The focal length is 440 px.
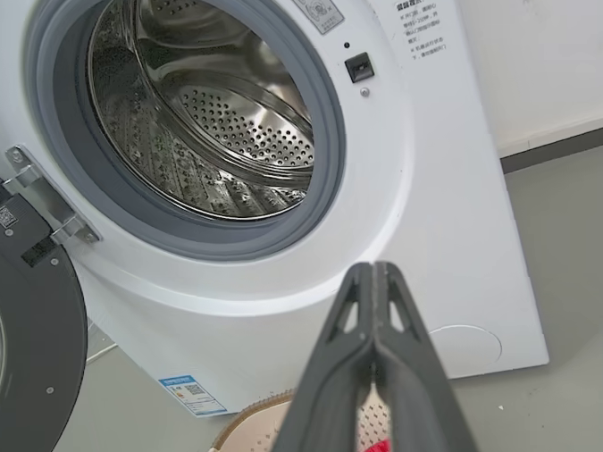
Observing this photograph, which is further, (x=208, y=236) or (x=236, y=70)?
(x=236, y=70)

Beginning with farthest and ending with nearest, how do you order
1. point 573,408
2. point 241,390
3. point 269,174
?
point 269,174 → point 241,390 → point 573,408

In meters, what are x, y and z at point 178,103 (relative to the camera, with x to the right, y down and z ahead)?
(-0.231, -0.233, 0.895)

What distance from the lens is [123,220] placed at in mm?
593

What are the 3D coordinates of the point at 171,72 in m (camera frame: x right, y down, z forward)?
(-0.234, -0.281, 0.867)

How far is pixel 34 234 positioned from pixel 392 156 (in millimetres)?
422

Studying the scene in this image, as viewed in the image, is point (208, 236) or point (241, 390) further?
point (241, 390)

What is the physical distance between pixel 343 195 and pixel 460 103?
0.162m

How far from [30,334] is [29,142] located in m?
0.219

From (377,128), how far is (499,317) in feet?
0.946

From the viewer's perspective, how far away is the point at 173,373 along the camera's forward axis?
0.736 metres

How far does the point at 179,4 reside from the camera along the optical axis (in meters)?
0.784

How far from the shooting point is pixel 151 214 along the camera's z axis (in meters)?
0.609

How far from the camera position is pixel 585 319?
61.4 centimetres

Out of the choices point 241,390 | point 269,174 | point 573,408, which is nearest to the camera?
point 573,408

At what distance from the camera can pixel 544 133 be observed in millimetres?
940

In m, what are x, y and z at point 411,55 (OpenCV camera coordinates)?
(0.094, -0.146, 0.376)

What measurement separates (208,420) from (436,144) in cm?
68.4

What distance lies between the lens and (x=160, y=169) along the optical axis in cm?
81.9

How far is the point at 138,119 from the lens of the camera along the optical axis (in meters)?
0.834

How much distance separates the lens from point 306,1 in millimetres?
392

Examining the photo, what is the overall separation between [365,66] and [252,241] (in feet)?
0.841
